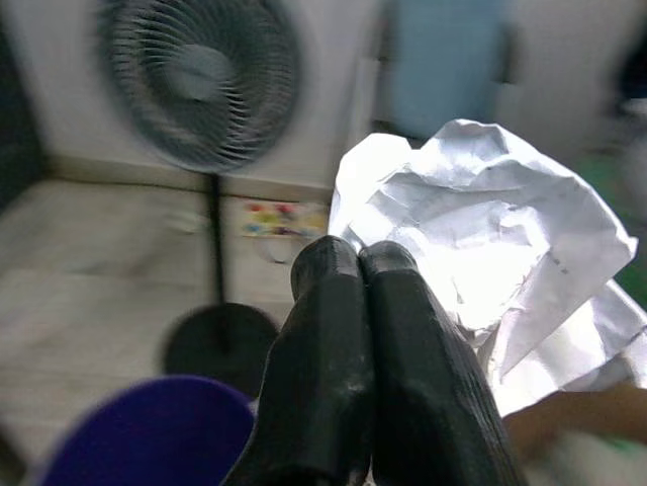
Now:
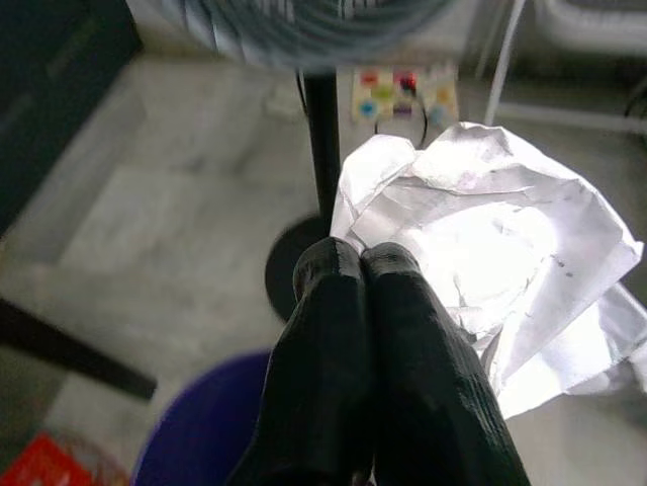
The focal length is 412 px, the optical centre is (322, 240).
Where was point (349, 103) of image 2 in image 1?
[238, 225]
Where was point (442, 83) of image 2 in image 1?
[312, 213]
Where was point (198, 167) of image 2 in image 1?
[99, 270]
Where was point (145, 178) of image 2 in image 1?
[43, 279]
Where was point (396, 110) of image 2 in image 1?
[278, 231]
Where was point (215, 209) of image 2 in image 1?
[113, 305]
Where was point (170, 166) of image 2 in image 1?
[71, 269]
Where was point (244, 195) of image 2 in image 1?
[142, 293]
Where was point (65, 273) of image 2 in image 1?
out of view
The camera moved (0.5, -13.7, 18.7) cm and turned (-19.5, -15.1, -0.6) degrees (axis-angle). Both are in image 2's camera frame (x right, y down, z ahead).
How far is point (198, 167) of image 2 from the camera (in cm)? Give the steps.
Match in image 1: (99, 270)
Lens distortion: small
Without the rotation = (99, 270) rotated by (19.5, 15.1, 0.6) degrees = (221, 129)
Parallax in y = 129 - 167 = -38 px
Pixels from centre = 129 - 240 = -111 px
Depth = (focal length * move down - pixels from centre * move ahead) / parallax = (412 * (-13.7) - (-111) * 18.7) / (-38) = (-5644.4 - (-2075.7)) / (-38) = -3568.7 / (-38) = 93.9 cm
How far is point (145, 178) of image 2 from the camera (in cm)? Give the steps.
Match in image 1: (43, 279)
Lens distortion: small
Without the rotation = (43, 279) rotated by (19.5, 15.1, 0.6) degrees = (176, 138)
Parallax in y = 138 - 178 = -40 px
Pixels from centre = 138 - 240 = -102 px
Depth = (focal length * move down - pixels from centre * move ahead) / parallax = (412 * (-13.7) - (-102) * 18.7) / (-40) = (-5644.4 - (-1907.4)) / (-40) = -3737 / (-40) = 93.4 cm
